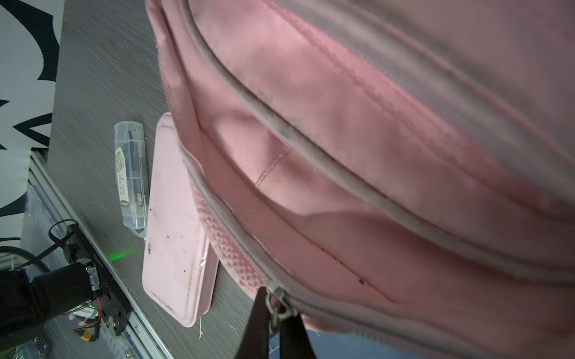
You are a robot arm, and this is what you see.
1. distance from camera to pixel (105, 11) (mm)?
Relative to the camera, pixel (105, 11) sits at a depth of 276 mm.
2. distance from camera to pixel (175, 252) (mm)?
Relative to the camera, pixel (175, 252) sits at a depth of 207 mm.
3. distance from camera to pixel (168, 188) (mm)?
Relative to the camera, pixel (168, 188) sits at a depth of 202 mm.
4. distance from camera to pixel (115, 194) (mm)?
Relative to the camera, pixel (115, 194) sits at a depth of 305 mm.
5. distance from camera to pixel (85, 183) (mm)?
Relative to the camera, pixel (85, 183) sits at a depth of 345 mm.
6. distance from camera to pixel (40, 178) (mm)?
Relative to the camera, pixel (40, 178) sits at a depth of 431 mm.
